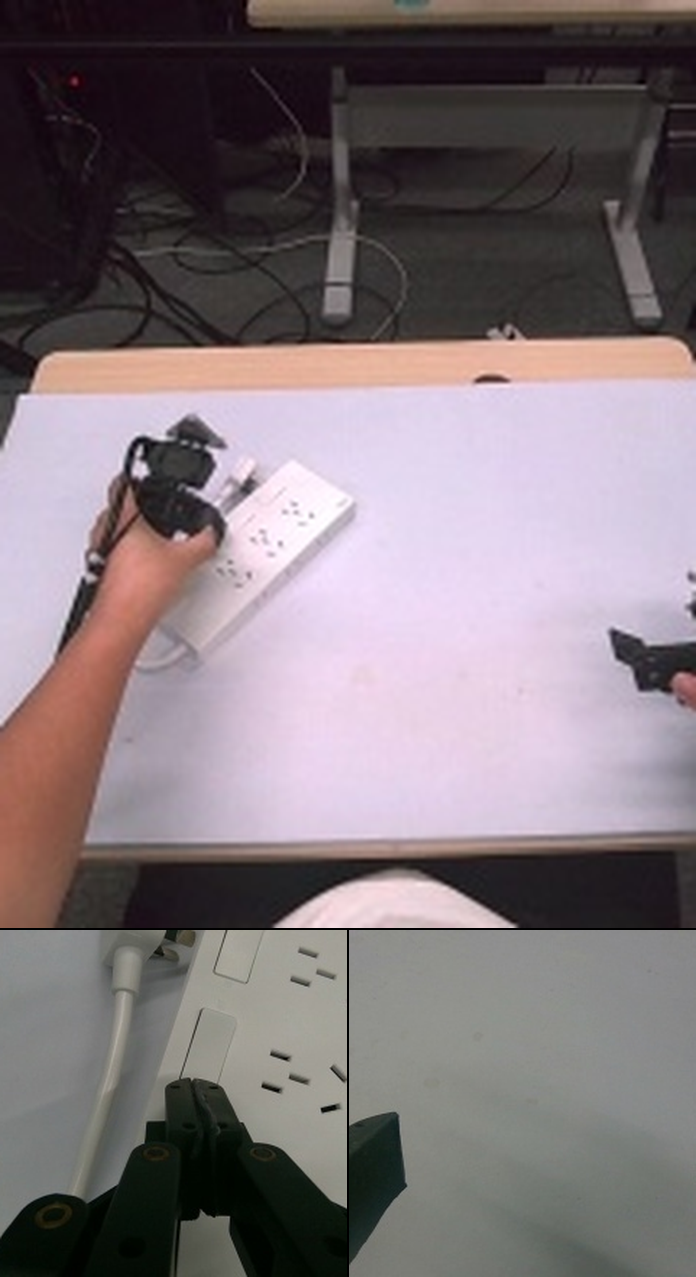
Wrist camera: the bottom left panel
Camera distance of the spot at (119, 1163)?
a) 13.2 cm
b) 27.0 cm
a
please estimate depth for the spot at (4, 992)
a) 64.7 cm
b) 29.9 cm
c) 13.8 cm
c
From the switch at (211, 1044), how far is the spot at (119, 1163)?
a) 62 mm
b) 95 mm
a
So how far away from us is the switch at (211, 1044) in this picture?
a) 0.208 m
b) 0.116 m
b
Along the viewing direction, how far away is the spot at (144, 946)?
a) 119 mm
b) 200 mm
a
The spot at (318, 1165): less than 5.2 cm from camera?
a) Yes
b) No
b
